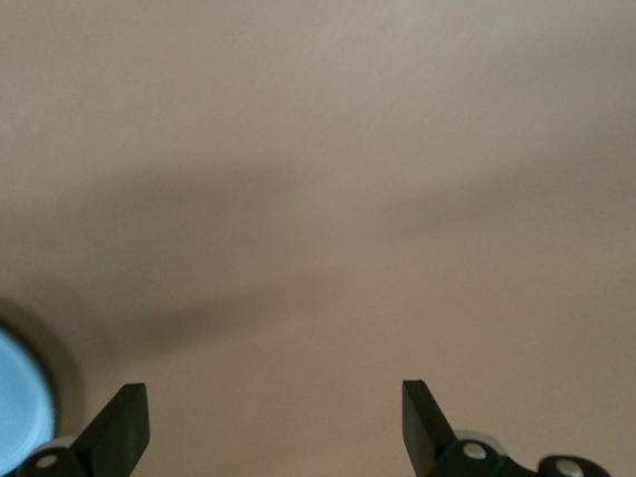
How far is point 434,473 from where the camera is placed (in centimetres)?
9.8

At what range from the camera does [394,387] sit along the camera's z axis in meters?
0.391

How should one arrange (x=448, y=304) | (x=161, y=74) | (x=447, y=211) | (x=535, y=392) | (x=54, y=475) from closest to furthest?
(x=54, y=475) → (x=161, y=74) → (x=447, y=211) → (x=448, y=304) → (x=535, y=392)

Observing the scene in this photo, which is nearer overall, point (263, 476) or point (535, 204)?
point (535, 204)

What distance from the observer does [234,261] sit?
0.340m

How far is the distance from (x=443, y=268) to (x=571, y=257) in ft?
0.364

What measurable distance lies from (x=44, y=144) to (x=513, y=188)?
13.89 inches

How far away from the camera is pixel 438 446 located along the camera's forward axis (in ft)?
0.376

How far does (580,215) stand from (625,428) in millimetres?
235

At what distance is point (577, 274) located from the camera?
373 mm

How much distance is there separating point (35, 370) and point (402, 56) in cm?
37.6

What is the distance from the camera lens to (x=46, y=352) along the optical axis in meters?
0.347

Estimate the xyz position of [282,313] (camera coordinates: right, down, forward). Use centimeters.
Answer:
(-3.0, 6.2, 35.8)

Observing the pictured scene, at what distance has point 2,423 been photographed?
35.1cm

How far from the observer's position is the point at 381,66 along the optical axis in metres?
0.305

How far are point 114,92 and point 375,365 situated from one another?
30.0 cm

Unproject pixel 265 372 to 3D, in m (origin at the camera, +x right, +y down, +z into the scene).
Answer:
(-0.046, 0.116, 0.374)

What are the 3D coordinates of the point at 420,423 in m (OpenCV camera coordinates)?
(0.029, 0.053, 0.125)

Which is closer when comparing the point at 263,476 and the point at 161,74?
the point at 161,74

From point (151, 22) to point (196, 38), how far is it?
3.1 centimetres

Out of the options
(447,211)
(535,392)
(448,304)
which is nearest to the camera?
(447,211)

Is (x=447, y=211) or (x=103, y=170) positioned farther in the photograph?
(x=447, y=211)

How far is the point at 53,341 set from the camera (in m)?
0.345
